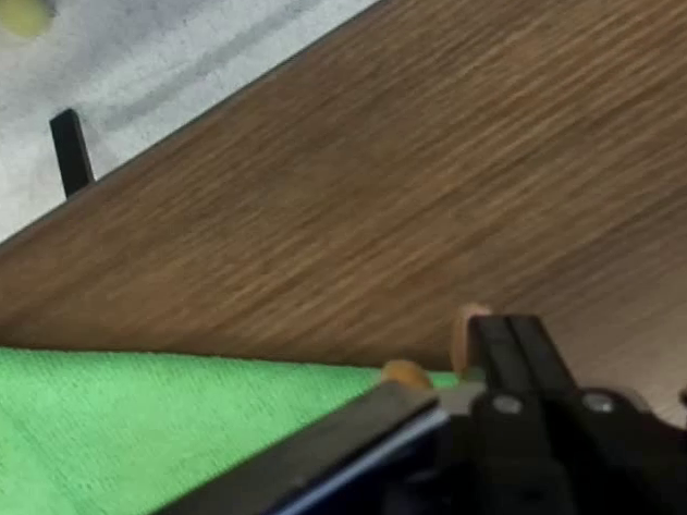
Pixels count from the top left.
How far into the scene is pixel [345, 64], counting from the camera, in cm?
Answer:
about 26.7 cm
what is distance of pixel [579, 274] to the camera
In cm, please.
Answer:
about 29.4 cm
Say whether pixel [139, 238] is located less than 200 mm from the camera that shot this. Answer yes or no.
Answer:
no
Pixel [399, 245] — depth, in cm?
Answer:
about 28.7 cm
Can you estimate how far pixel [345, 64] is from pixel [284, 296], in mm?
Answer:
about 85 mm
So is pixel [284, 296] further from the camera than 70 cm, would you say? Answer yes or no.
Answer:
no
